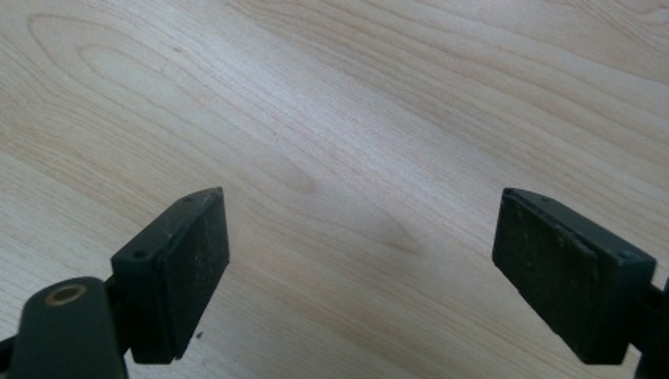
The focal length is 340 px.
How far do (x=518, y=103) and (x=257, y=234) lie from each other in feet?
0.401

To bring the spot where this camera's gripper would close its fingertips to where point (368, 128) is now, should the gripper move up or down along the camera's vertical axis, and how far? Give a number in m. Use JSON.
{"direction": "up", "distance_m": 0.031}

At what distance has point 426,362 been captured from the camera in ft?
0.423

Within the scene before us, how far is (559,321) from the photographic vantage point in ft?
0.244

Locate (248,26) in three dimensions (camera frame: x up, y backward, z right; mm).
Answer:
(67, -139, -35)

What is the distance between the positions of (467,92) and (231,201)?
107mm

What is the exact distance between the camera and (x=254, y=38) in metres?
0.139

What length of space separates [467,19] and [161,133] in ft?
0.450

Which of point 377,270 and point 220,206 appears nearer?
point 220,206

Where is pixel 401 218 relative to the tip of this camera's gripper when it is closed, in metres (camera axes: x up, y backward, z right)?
(-0.005, -0.023, 0.018)

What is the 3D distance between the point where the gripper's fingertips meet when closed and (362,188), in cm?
2.4

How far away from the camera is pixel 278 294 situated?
12.7 centimetres

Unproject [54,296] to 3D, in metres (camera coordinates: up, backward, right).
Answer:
(-0.019, -0.061, -0.050)

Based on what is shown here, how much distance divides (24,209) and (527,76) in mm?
206

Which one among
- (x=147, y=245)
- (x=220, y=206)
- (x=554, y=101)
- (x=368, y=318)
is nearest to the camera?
(x=147, y=245)

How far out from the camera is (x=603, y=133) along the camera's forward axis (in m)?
0.150

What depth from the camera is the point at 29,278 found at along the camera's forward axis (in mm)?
119

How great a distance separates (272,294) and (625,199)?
15.4cm

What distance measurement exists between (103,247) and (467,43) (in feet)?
0.548

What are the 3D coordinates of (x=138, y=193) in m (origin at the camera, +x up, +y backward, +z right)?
(-0.002, -0.127, -0.073)

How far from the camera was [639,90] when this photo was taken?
155 mm

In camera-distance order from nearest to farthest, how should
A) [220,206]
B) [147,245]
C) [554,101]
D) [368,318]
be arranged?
[147,245], [220,206], [368,318], [554,101]

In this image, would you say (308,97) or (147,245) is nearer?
(147,245)

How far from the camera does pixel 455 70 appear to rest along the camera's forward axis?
0.480ft

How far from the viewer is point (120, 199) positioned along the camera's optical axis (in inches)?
4.96

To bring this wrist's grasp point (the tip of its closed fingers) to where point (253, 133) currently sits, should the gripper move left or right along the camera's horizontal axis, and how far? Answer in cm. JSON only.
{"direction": "left", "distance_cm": 4.0}

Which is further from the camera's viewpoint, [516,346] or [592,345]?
[516,346]
